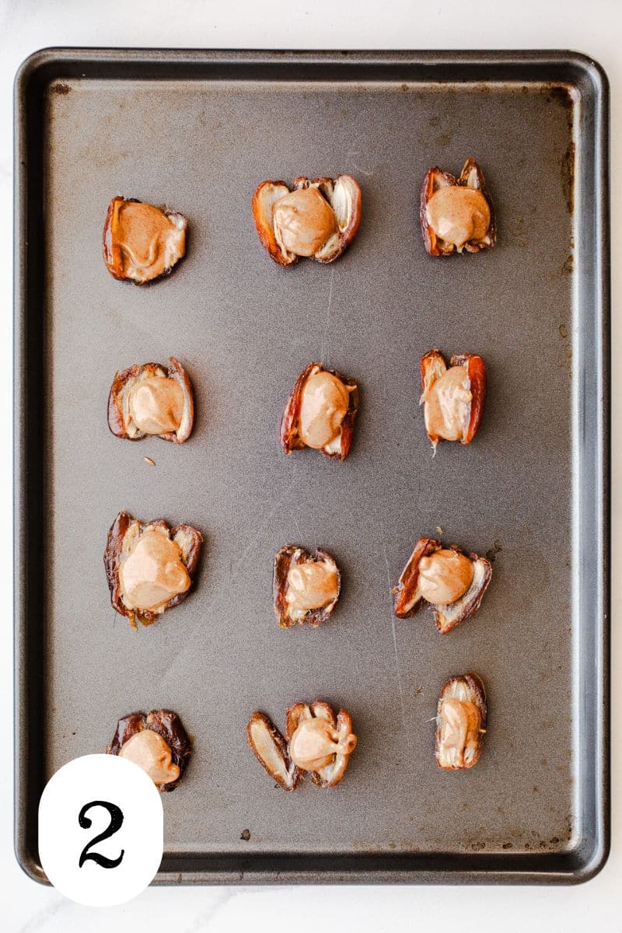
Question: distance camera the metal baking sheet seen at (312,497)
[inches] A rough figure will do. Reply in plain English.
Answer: Roughly 20 inches.

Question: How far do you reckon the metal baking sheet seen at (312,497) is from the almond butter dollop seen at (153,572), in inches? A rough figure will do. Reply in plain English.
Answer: My estimate is 4 inches.

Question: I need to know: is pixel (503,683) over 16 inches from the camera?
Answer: Yes.

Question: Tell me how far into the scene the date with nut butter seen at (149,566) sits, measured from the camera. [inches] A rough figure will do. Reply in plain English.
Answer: About 19 inches from the camera.

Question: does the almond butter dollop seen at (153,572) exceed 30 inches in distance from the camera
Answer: No.

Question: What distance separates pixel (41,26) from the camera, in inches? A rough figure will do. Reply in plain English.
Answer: 20 inches.

